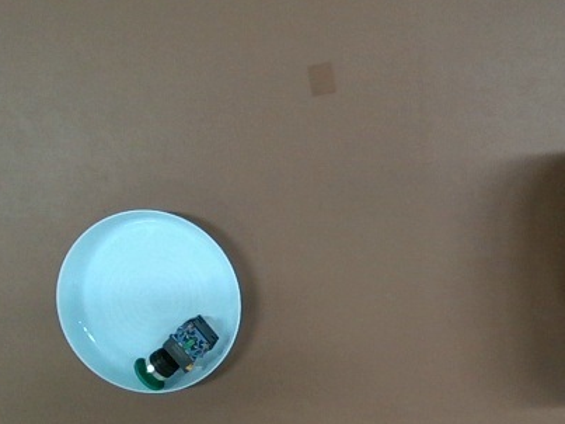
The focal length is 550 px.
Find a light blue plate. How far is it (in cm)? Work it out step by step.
Location: (145, 271)
Edges: (58, 301), (240, 301)
Apparent size = 240 - 58 = 182 px
Real size ~ 18.6 cm
Depth = focal length * real size / apparent size = 550 * 18.6 / 182 = 56.2 cm
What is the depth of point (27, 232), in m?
0.551
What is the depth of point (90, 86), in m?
0.531
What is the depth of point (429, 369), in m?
0.557
